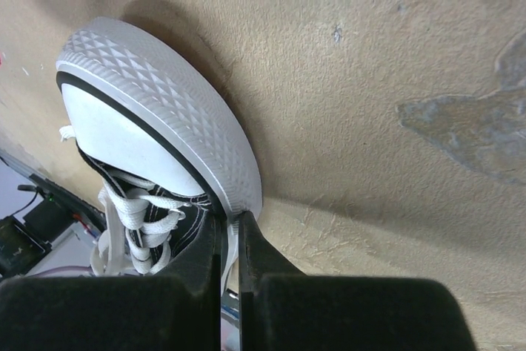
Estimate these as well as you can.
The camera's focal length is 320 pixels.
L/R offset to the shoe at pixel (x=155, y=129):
left by 24 millimetres
